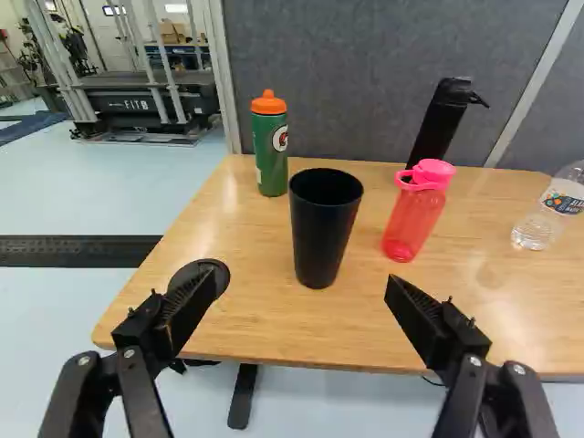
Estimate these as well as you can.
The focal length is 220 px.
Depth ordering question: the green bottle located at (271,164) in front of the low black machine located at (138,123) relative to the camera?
Yes.

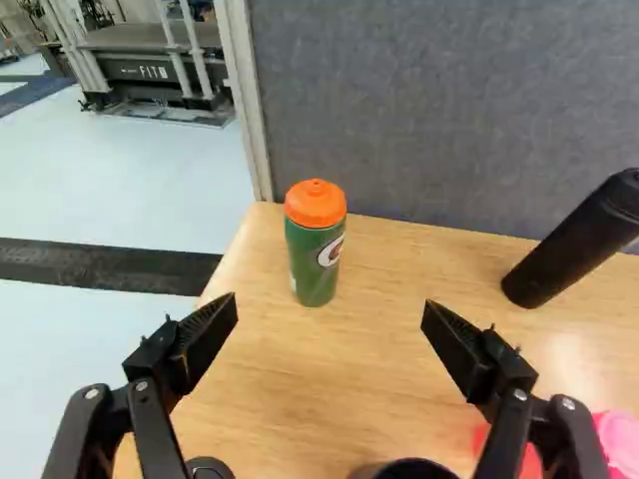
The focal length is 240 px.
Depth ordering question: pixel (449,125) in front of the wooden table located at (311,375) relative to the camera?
No.

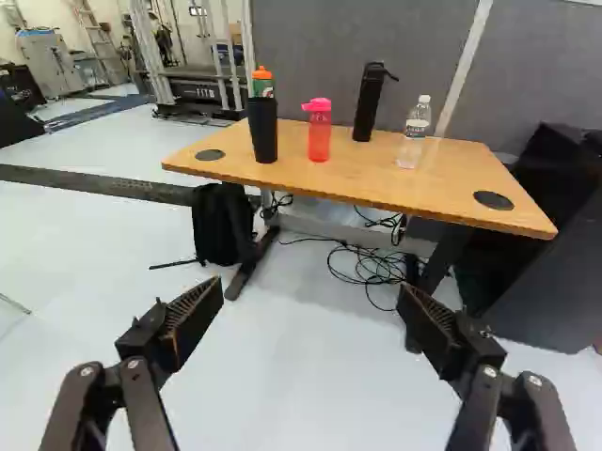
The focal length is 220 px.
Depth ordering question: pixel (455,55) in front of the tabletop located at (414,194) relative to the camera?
No.

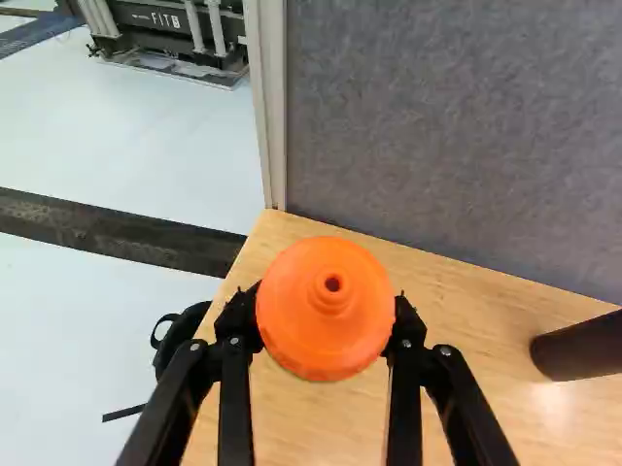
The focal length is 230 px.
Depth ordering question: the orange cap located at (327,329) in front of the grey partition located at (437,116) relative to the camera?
Yes.

